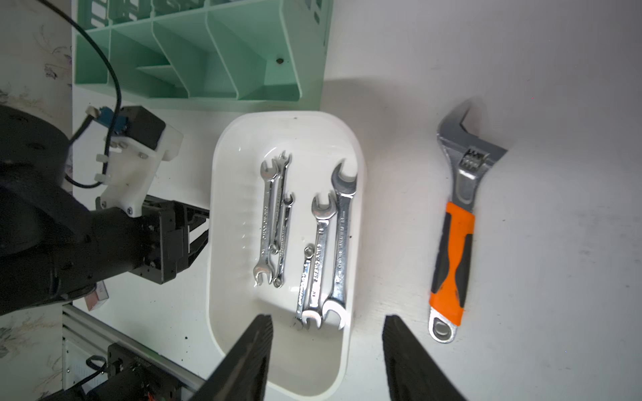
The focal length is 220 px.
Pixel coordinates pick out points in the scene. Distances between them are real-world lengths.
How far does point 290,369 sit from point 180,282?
0.234 m

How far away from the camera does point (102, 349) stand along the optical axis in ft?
1.489

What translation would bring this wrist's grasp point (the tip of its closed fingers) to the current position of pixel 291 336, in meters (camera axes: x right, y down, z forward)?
(-0.037, 0.105, 0.179)

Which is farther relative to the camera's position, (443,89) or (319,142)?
(319,142)

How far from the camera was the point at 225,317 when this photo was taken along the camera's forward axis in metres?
0.260

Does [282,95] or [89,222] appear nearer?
[89,222]

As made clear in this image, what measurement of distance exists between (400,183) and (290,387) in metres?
0.212

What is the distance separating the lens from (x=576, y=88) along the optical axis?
17.6 cm

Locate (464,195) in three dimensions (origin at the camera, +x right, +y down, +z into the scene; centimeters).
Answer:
(12.7, -0.4, 19.9)

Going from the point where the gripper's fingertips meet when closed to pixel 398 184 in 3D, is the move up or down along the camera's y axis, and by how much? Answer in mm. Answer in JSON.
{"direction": "up", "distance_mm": 65}

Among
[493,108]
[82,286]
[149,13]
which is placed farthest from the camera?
[149,13]

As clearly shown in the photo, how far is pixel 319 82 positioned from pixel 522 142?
19.7 cm

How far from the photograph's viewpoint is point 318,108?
0.848 ft

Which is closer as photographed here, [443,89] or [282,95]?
[443,89]

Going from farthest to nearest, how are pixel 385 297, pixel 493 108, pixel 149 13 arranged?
pixel 149 13, pixel 385 297, pixel 493 108

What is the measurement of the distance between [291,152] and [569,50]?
0.843 ft

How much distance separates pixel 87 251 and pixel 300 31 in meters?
0.240

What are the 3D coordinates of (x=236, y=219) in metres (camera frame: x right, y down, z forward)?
(-0.103, 0.022, 0.274)

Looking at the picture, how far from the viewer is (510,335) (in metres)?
0.197

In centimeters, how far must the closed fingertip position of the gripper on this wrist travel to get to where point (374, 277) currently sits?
15.9

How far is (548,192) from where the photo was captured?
18.4 centimetres

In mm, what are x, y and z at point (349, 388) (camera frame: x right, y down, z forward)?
(33, 200, 255)

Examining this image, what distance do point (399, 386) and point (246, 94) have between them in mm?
284

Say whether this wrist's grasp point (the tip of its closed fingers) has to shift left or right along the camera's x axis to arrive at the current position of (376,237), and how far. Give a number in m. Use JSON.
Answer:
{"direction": "right", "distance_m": 0.057}

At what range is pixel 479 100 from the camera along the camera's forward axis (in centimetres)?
20.0

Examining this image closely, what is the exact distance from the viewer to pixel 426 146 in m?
0.217

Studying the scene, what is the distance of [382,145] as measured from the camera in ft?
0.764
